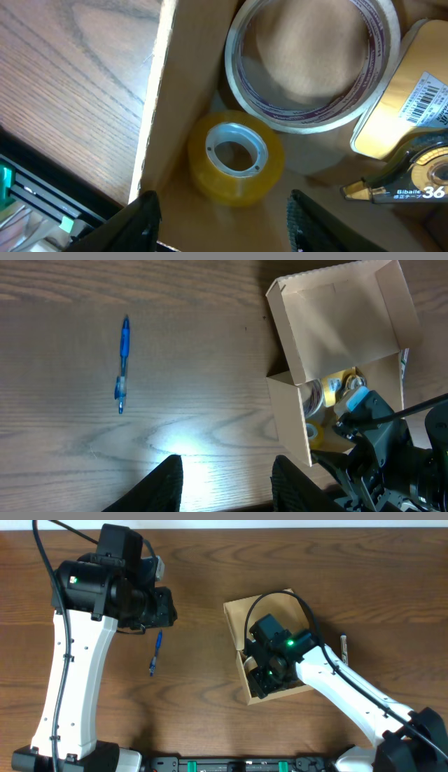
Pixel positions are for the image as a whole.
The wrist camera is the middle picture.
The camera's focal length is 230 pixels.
Distance from the claw tips to the blue pen located at (x=123, y=365) is estimated at 29.6 centimetres.
